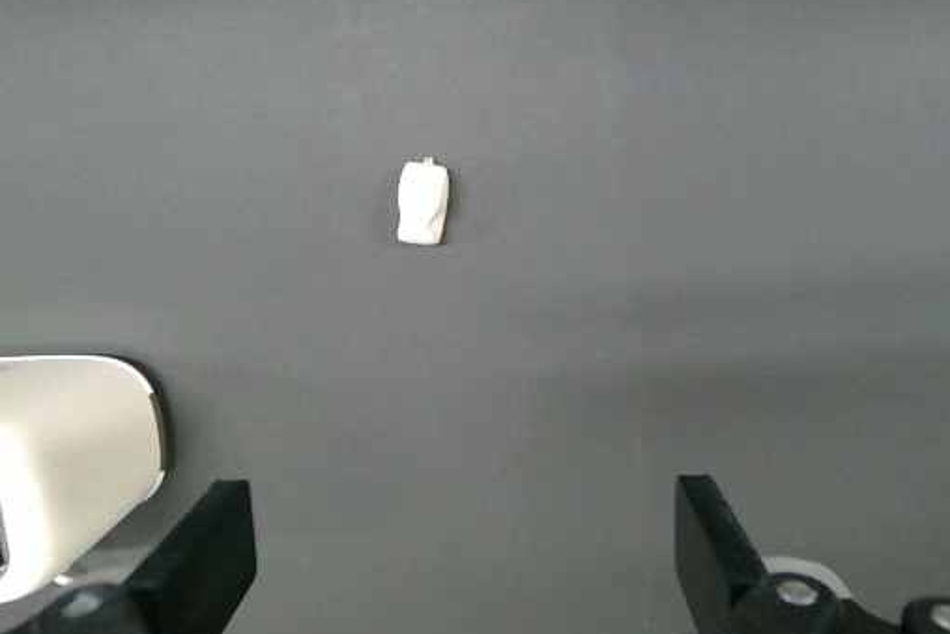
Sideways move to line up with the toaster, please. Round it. Close to 30 centimeters left.
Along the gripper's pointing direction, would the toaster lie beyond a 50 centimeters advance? No.
